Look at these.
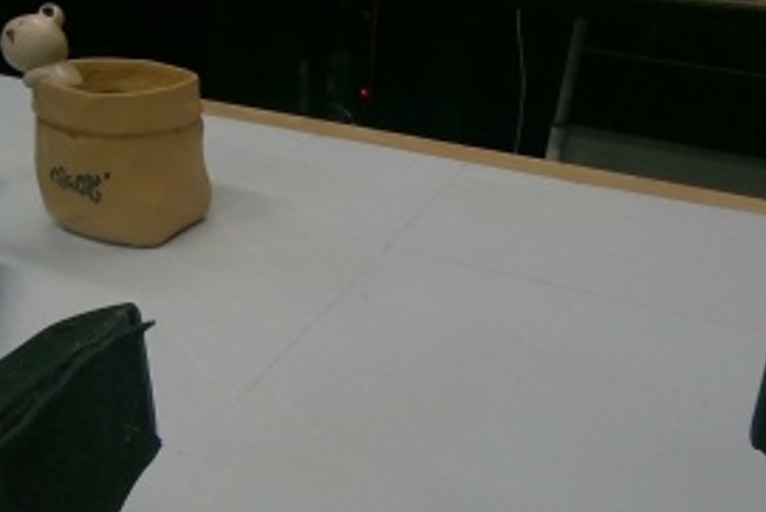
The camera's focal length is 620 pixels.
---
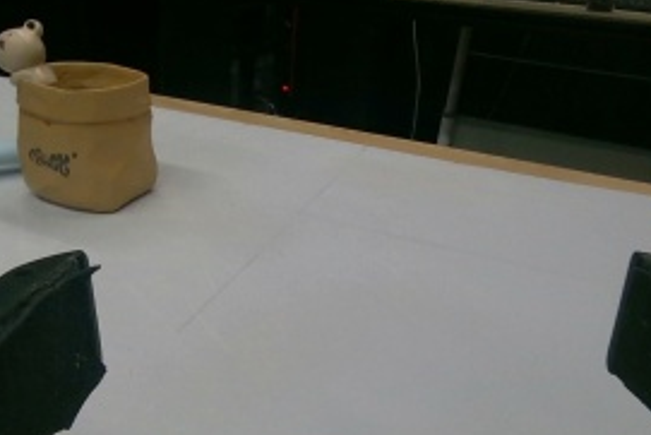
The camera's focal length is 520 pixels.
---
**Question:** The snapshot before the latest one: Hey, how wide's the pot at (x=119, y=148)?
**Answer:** 0.079 m

